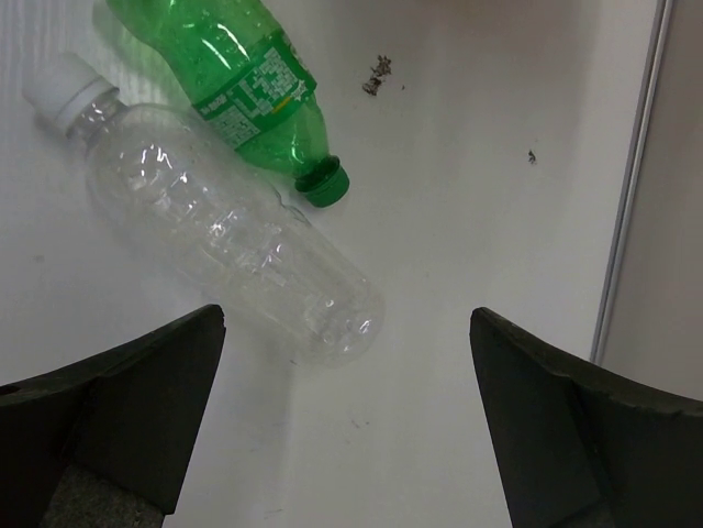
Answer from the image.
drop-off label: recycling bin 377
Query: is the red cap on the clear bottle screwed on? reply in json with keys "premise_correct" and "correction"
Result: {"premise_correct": false, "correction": "the cap on the clear bottle is white, not red, and it is on the bottle"}
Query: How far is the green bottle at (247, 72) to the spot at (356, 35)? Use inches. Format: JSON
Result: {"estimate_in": 4.4}
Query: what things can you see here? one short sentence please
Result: there's a green bottle, a clear bottle, a few dark specks on a pale surface, and two dark gripper fingers.
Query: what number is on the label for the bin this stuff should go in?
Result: the label says recycling bin 377.
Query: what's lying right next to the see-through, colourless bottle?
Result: a green plastic bottle
